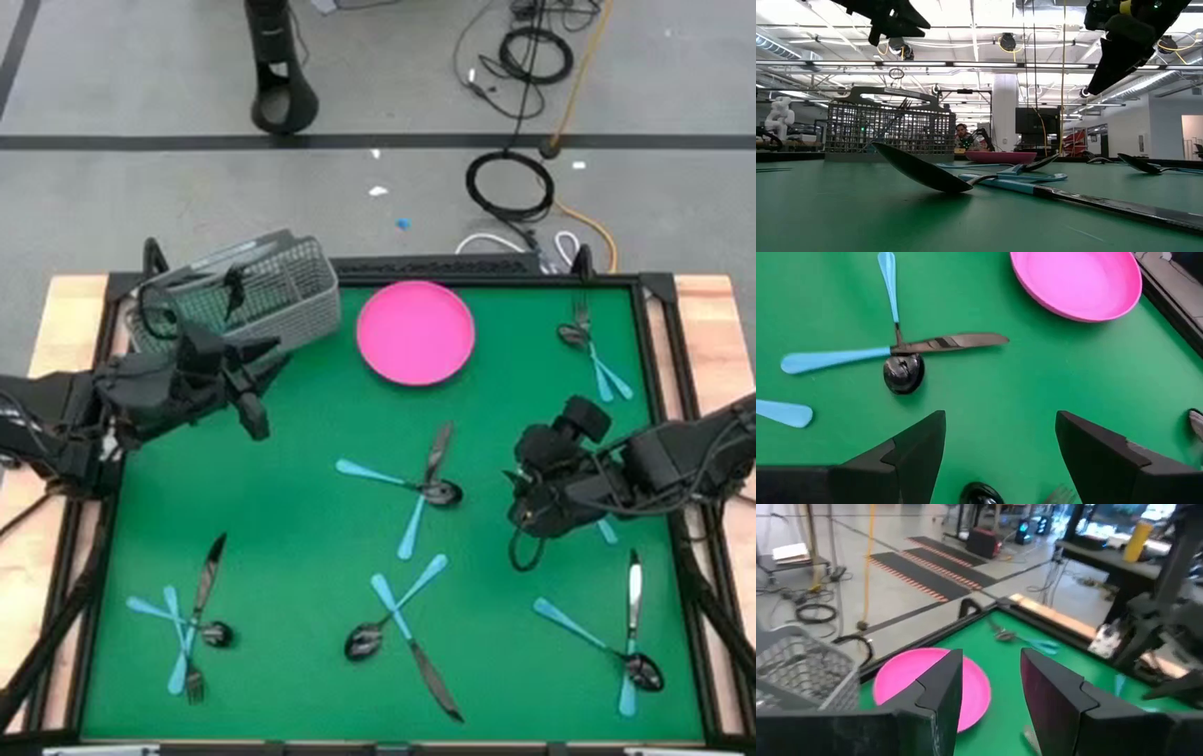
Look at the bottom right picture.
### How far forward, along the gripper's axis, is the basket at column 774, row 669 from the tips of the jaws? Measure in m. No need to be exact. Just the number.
0.15

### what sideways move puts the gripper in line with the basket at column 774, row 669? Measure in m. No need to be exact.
0.23 left

